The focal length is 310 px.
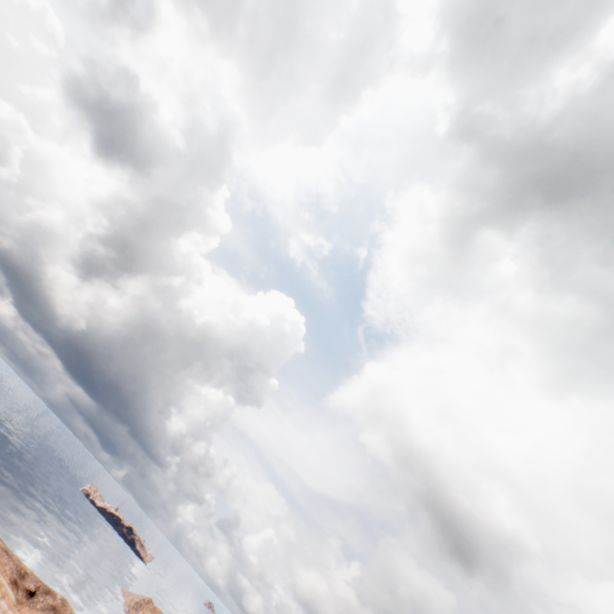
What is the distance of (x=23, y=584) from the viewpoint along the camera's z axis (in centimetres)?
3253

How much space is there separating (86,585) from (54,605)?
53.9 m

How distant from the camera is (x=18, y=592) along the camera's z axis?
30.8m

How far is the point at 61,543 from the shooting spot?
77.7 m

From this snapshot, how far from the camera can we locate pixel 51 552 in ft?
226

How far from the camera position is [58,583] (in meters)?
61.1

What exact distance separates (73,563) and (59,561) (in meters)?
7.46

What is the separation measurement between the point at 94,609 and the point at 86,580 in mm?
10293

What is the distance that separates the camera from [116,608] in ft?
250

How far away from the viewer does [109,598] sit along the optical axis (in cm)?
7762

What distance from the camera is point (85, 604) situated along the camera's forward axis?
64.4m

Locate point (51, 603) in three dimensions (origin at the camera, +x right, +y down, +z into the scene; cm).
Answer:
(-2855, 3316, 3428)

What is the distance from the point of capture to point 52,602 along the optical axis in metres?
34.6

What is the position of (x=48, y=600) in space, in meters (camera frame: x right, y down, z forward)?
(-28.87, 32.73, 34.28)

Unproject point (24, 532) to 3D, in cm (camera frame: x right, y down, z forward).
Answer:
(-5982, 4784, 6500)
